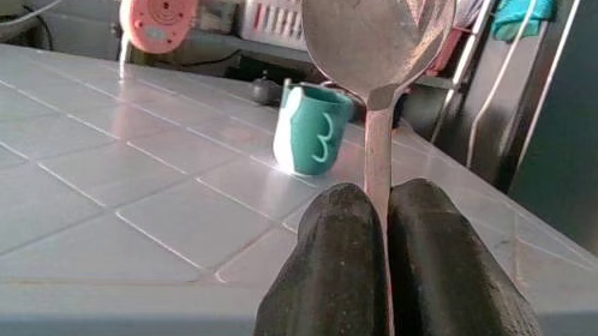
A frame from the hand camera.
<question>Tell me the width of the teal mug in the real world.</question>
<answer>The teal mug is roughly 7.7 centimetres across.</answer>
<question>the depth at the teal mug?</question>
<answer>The teal mug appears at a camera distance of 53.5 centimetres.</answer>
